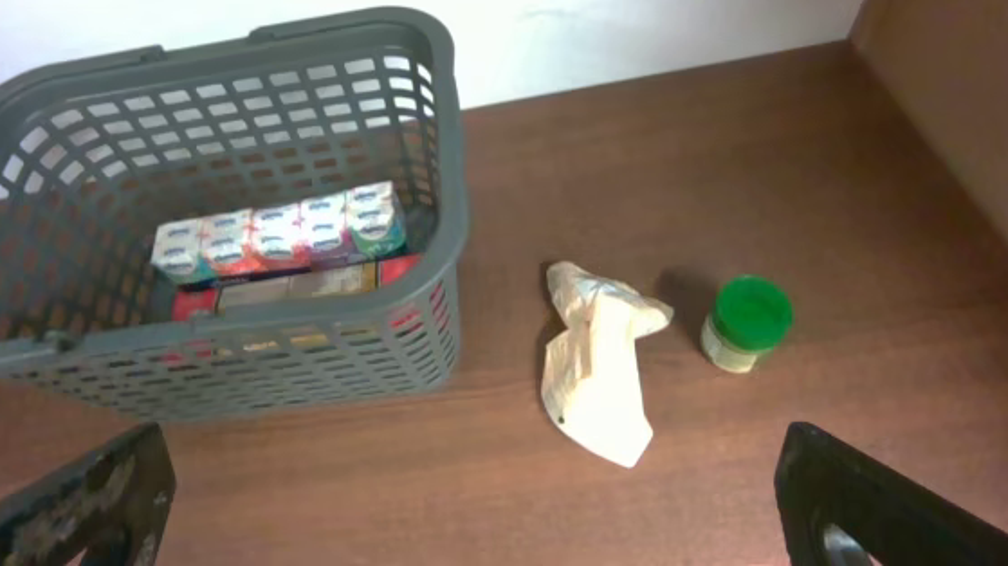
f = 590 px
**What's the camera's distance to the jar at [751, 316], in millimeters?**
Approximately 522 mm.

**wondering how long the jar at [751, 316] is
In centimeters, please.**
Maybe 9.4 cm.

